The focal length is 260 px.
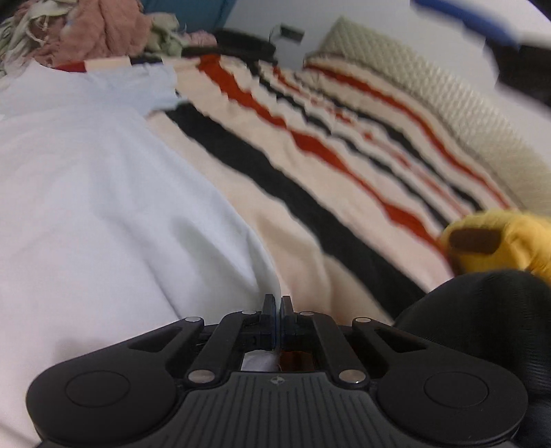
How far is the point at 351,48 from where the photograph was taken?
1041mm

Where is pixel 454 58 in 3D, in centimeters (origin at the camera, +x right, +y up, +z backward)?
(93.4, 97.0, -84.9)

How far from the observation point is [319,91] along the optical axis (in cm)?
98.0

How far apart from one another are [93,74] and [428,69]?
1.410m

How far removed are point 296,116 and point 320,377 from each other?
620mm

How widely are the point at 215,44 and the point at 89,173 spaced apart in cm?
168.5

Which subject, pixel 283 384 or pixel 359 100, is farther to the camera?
pixel 359 100

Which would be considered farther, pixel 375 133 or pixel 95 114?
pixel 375 133

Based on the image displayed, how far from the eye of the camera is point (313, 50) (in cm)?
127.1

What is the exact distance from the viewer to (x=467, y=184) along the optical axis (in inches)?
33.41

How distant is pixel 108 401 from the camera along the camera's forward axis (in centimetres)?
4.2

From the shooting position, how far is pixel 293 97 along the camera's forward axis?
705 millimetres

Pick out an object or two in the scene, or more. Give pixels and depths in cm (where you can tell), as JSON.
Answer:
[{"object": "quilted headboard", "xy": [430, 93], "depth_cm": 97.8}, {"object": "yellow plush toy", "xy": [509, 241]}, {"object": "white T-shirt", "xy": [103, 206]}]

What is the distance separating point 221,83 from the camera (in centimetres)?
53.6

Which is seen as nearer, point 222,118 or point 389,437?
point 389,437

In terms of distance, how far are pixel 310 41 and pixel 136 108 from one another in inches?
57.19

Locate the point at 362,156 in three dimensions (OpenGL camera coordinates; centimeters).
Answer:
(20.7, 20.8, -58.3)

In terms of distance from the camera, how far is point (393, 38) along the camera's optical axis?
3.134 ft
